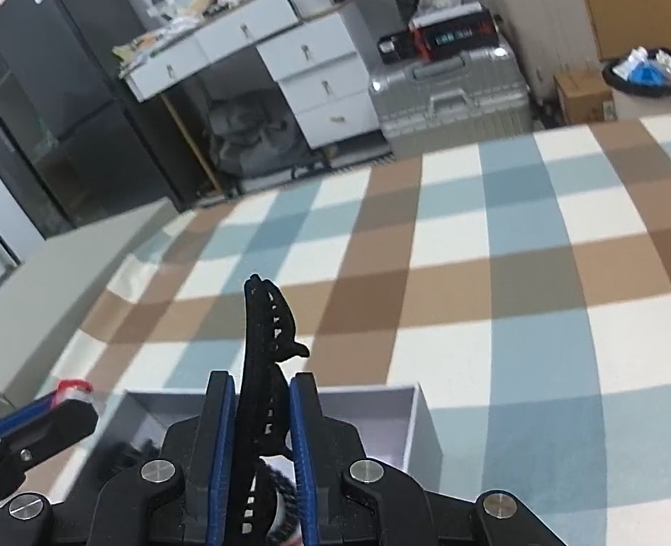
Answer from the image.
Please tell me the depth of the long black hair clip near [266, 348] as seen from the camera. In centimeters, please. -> 12.5
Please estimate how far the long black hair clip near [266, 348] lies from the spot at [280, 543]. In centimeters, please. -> 10.7
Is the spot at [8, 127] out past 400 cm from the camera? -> no
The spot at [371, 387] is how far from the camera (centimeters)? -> 18.1
